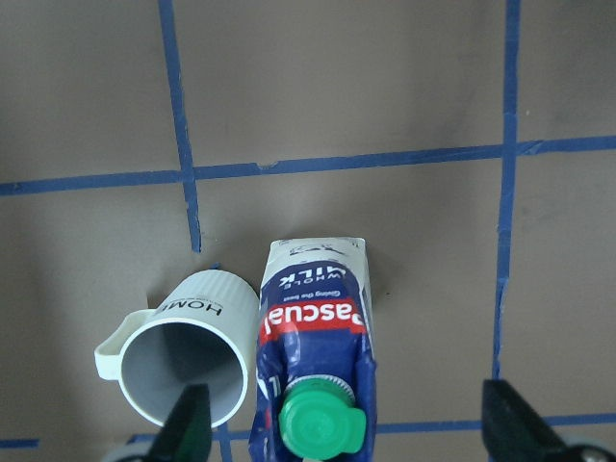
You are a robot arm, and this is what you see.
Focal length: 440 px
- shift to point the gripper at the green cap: 0.3 inches to the left, 0.9 inches down
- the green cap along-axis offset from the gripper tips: 0.7 inches
